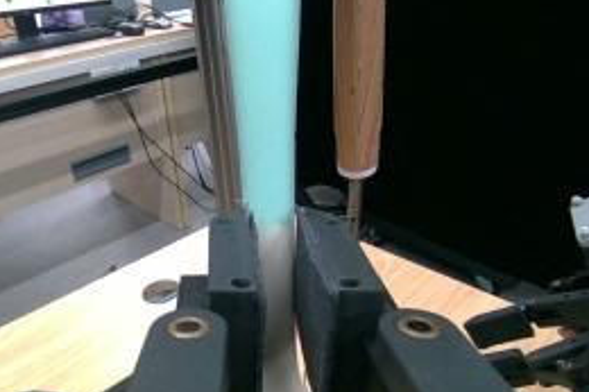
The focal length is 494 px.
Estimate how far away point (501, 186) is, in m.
1.173
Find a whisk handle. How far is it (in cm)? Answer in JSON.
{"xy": [358, 66], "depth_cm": 17.5}
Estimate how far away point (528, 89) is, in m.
1.043
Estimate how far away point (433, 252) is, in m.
1.401
